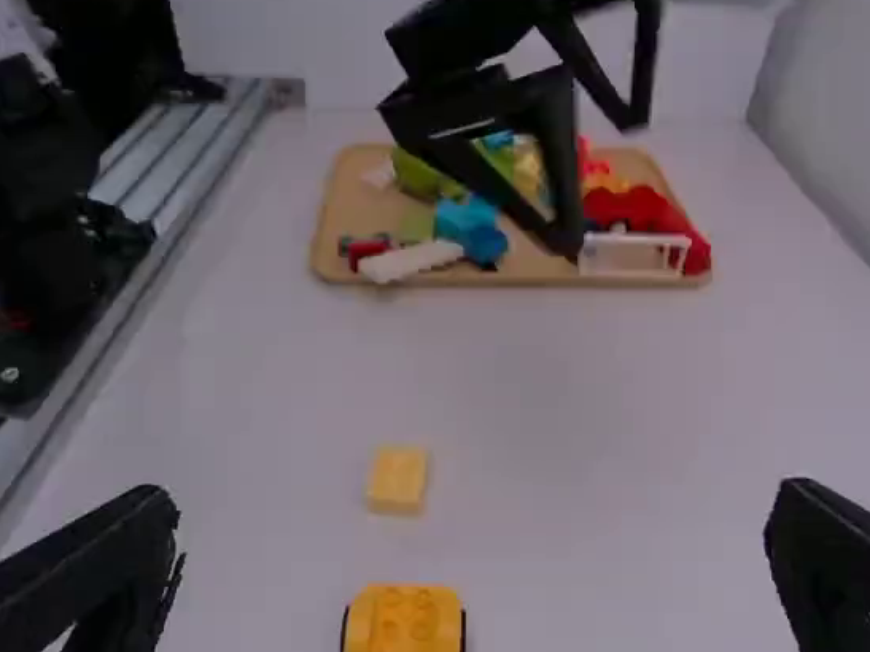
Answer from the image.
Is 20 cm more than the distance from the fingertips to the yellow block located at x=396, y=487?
No.

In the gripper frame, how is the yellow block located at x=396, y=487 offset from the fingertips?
Left: 4.7 cm, then down: 20.0 cm, then forward: 21.7 cm.

